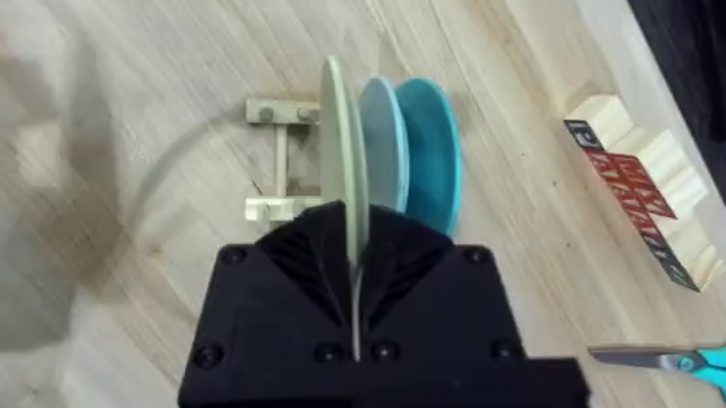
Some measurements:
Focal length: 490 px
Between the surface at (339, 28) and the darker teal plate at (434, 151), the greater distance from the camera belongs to the surface at (339, 28).
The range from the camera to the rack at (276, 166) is 34 cm.
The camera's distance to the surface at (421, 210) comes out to 28 cm.
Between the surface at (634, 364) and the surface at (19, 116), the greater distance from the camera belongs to the surface at (634, 364).
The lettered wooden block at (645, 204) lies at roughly 38 cm from the camera.
